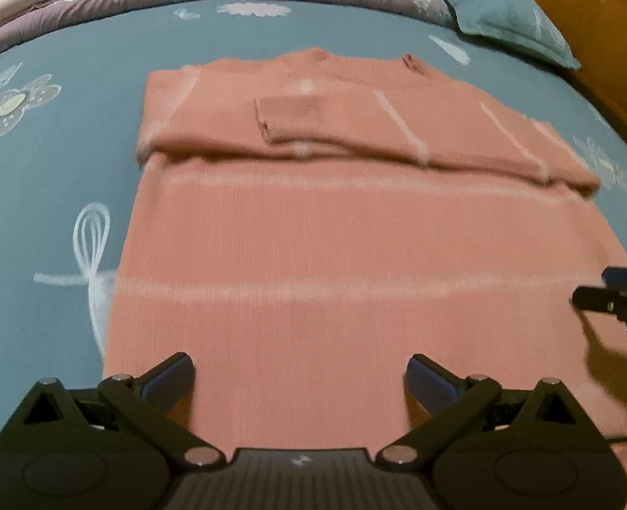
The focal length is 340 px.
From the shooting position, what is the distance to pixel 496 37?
2.014 feet

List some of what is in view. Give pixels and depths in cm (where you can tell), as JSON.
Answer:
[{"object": "salmon-pink knit sweater", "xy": [341, 243], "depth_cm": 19.9}, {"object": "wooden headboard", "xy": [610, 40]}]

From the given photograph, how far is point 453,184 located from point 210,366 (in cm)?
22.2

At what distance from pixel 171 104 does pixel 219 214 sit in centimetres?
14.0

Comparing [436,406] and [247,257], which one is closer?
[436,406]

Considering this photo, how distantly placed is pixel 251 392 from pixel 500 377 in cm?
13.7

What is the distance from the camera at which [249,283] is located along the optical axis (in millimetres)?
174

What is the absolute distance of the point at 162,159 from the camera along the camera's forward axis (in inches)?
8.65

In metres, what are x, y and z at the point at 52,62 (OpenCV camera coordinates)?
(-0.431, -0.337, 0.363)

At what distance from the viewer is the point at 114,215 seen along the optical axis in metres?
0.19

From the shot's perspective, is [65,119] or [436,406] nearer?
[436,406]

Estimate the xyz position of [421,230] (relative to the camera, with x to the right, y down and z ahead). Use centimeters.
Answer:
(7.2, -1.7, 21.5)

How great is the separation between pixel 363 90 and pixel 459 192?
0.14 metres

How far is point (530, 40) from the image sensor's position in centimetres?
61.1

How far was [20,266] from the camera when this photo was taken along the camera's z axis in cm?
16.1

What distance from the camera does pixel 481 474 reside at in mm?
47

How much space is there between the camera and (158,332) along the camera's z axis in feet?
0.49

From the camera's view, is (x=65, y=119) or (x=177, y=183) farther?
(x=65, y=119)
